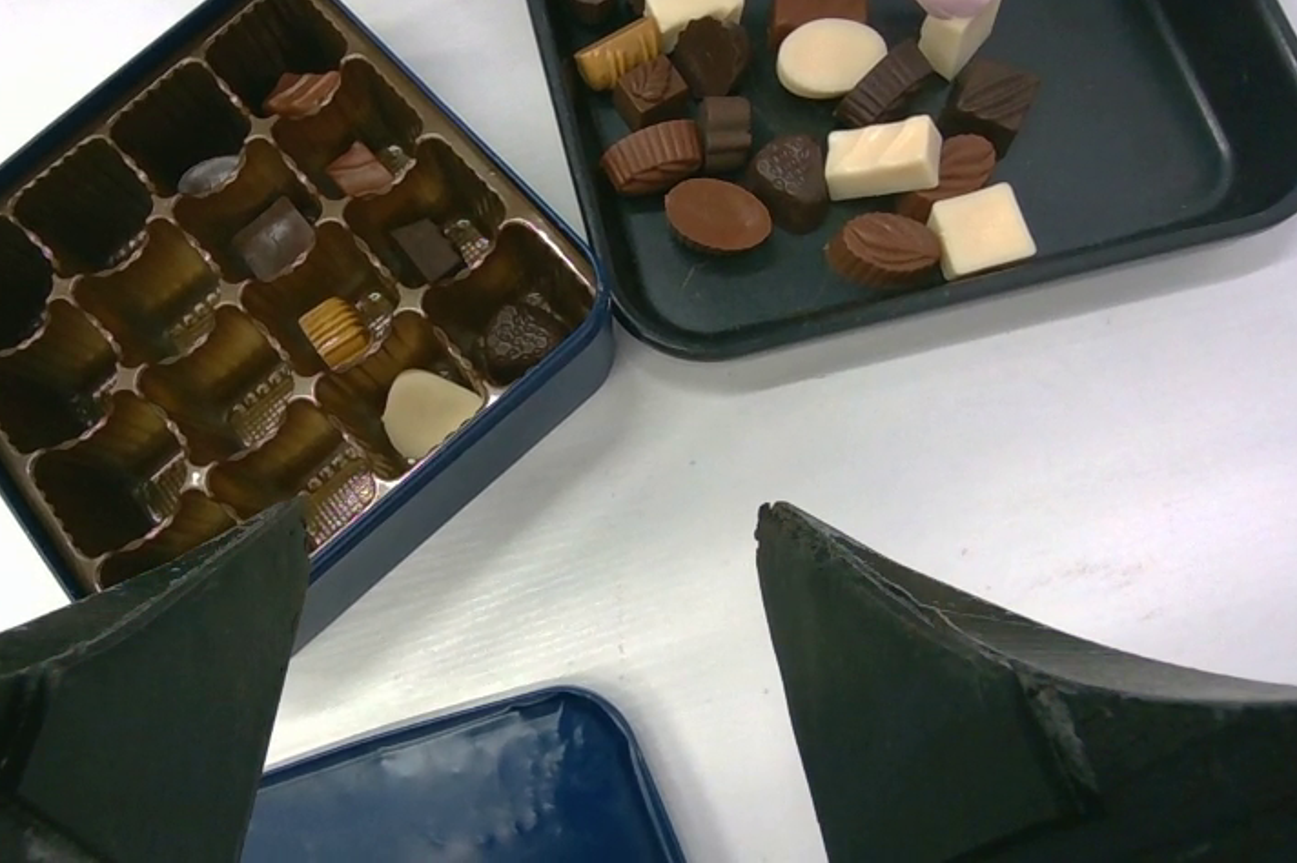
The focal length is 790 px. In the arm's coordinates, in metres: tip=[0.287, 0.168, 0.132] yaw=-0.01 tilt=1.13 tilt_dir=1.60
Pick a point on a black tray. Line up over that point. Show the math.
Black tray: at (1161, 161)
Spot straight below the gripper: (567, 563)
Error right in the picture ≈ 0.215 m
Error up in the picture ≈ 0.139 m
Picture right, in the arm's axes = (cos(yaw), sin(yaw)) = (cos(-0.01), sin(-0.01)) = (1.000, -0.010)
Picture up, in the arm's axes = (-sin(yaw), cos(yaw)) = (0.010, 1.000)
Move = error right × picture right + error up × picture up = 0.215 × (1.000, -0.010) + 0.139 × (0.010, 1.000) = (0.216, 0.137) m
Goal = tip + move = (0.287, 0.168) + (0.216, 0.137) = (0.503, 0.305) m
Distance to move = √(0.216² + 0.137²) = 0.256 m
Already lined up (within 0.02 m)? 0.256 ≥ 0.02, so no
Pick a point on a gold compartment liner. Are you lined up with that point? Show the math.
Gold compartment liner: at (157, 403)
Spot straight below the gripper: (567, 563)
Error right in the picture ≈ -0.131 m
Error up in the picture ≈ 0.050 m
Picture right, in the arm's axes = (cos(yaw), sin(yaw)) = (cos(-0.01), sin(-0.01)) = (1.000, -0.010)
Picture up, in the arm's axes = (-sin(yaw), cos(yaw)) = (0.010, 1.000)
Move = error right × picture right + error up × picture up = -0.131 × (1.000, -0.010) + 0.050 × (0.010, 1.000) = (-0.131, 0.051) m
Goal = tip + move = (0.287, 0.168) + (-0.131, 0.051) = (0.156, 0.219) m
Distance to move = √((-0.131)² + 0.051²) = 0.141 m
Lined up (within 0.02 m)? 0.141 ≥ 0.02, so no
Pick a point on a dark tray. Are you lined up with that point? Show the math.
Dark tray: at (510, 781)
Spot straight below the gripper: (567, 563)
Error right in the picture ≈ -0.019 m
Error up in the picture ≈ -0.070 m
Picture right, in the arm's axes = (cos(yaw), sin(yaw)) = (cos(-0.01), sin(-0.01)) = (1.000, -0.010)
Picture up, in the arm's axes = (-sin(yaw), cos(yaw)) = (0.010, 1.000)
Move = error right × picture right + error up × picture up = -0.019 × (1.000, -0.010) + (-0.070) × (0.010, 1.000) = (-0.020, -0.070) m
Goal = tip + move = (0.287, 0.168) + (-0.020, -0.070) = (0.267, 0.098) m
Distance to move = √((-0.020)² + (-0.070)²) = 0.073 m
Lined up (within 0.02 m)? 0.073 ≥ 0.02, so no
